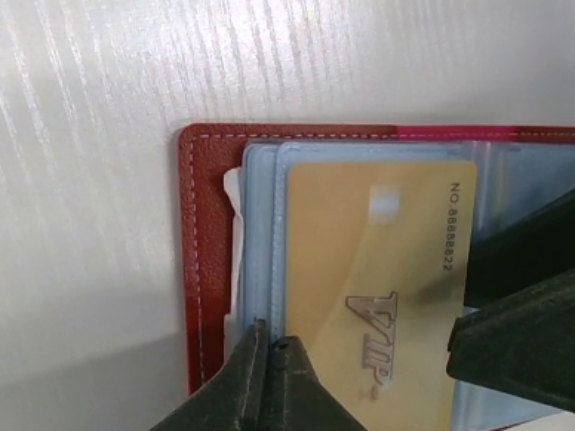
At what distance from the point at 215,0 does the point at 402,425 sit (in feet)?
0.412

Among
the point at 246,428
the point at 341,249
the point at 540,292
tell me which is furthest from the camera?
the point at 341,249

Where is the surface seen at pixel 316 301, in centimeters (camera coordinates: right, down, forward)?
(0.8, 2.3, 15.0)

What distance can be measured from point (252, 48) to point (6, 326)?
0.288 feet

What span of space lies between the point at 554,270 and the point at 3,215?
0.141m

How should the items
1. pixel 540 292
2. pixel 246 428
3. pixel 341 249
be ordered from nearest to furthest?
1. pixel 246 428
2. pixel 540 292
3. pixel 341 249

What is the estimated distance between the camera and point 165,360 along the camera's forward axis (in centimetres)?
14.6

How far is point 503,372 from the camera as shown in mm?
126

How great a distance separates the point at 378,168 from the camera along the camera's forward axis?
151mm

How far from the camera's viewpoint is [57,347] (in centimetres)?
13.5

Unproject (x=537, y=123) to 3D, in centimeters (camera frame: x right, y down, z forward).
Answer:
(8.1, -3.0, 19.0)

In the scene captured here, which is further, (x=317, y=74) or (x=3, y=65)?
(x=317, y=74)

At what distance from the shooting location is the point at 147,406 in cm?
14.5

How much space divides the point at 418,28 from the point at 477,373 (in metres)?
0.097

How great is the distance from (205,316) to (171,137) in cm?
4.5

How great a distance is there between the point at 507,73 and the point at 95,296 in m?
0.138

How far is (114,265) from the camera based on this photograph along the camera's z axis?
0.139 m

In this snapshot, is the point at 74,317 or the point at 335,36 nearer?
the point at 74,317

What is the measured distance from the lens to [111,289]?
5.48 inches

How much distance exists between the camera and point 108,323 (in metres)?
0.140

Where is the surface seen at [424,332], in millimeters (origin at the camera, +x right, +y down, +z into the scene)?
(39, 34, 163)

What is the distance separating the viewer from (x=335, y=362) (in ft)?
0.507
